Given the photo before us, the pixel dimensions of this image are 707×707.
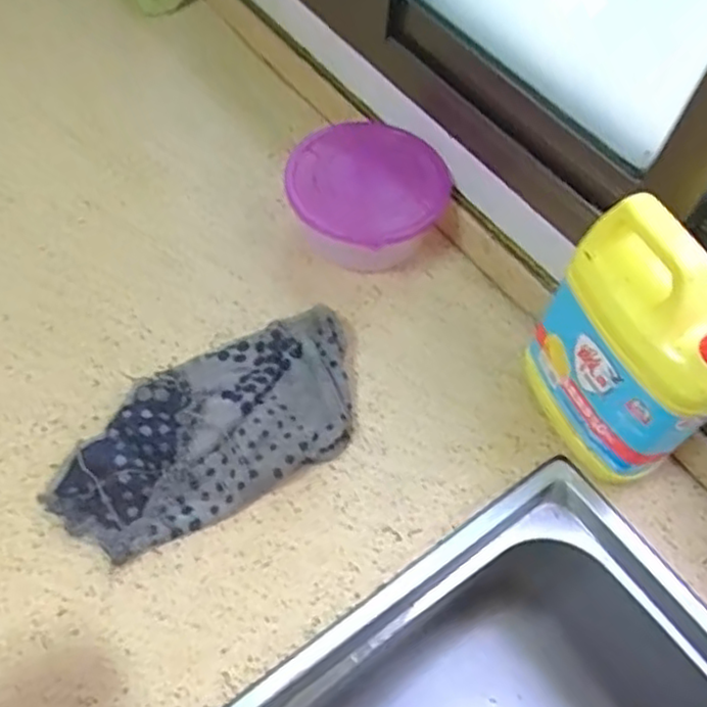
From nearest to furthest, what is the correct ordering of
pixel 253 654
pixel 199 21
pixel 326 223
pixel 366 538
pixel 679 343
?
pixel 679 343 → pixel 253 654 → pixel 366 538 → pixel 326 223 → pixel 199 21

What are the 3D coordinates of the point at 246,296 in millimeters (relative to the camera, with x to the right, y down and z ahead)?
(-106, -56, 702)

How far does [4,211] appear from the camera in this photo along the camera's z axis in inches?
29.74

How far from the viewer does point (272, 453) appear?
22.92 inches

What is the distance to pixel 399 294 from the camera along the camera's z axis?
710mm

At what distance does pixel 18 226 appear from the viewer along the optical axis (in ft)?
2.441

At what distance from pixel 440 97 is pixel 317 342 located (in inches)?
13.28

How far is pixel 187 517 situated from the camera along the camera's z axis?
56.3 cm

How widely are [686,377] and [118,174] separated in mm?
610

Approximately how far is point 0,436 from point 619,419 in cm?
50.3

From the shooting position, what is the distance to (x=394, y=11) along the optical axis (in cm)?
68.8

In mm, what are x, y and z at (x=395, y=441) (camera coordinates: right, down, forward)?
(38, 78, 626)

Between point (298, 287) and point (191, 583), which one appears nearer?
point (191, 583)

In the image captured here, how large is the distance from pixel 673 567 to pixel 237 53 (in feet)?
2.478

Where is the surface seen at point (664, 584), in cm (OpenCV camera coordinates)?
(25.7, 19.1, 58.4)

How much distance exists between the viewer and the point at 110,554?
0.547 metres

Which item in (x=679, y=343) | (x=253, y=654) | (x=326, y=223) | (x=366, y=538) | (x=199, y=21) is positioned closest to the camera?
(x=679, y=343)

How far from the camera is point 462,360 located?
26.65 inches

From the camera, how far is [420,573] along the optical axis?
0.568 metres

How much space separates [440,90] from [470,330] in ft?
0.922

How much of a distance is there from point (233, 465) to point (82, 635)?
0.165 meters

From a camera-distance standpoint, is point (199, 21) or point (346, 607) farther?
point (199, 21)

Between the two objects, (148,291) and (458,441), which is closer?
(458,441)
